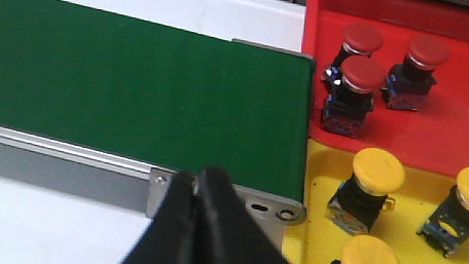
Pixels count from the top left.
Teleop here, how wide is the red button @ column 361, row 36 so I can set the jaws?
(1) 5.3 in
(2) 10.4 in
(3) 1.4 in
(4) 2.7 in
(3)
What distance is there between the green conveyor belt @ column 176, row 99 and the red button @ column 361, row 36?
(1) 10.8 in
(2) 7.5 in
(2)
Find the depth of the green conveyor belt @ column 176, row 99.
(1) 16.0 in
(2) 11.1 in
(1)
